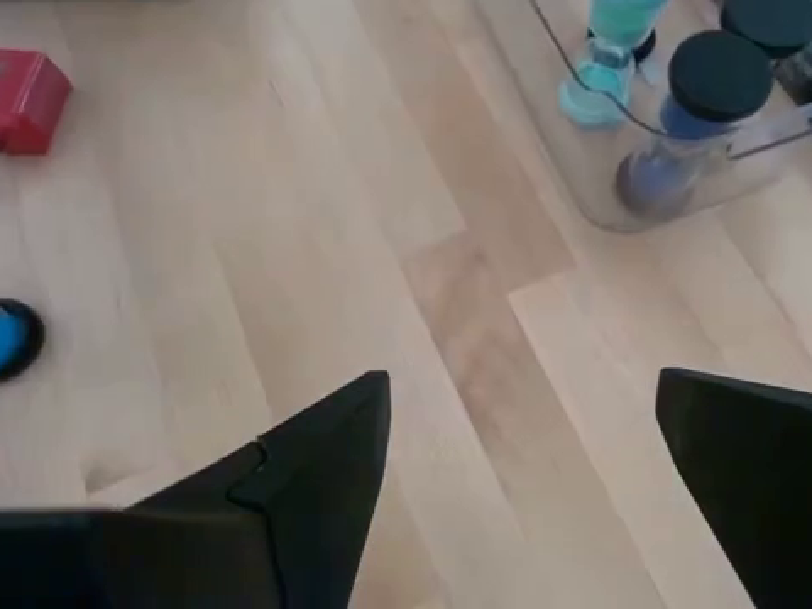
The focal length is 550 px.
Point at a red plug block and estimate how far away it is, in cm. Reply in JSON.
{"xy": [10, 90], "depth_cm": 31.5}
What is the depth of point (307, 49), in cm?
36.9
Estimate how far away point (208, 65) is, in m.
0.361
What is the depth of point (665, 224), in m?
0.333
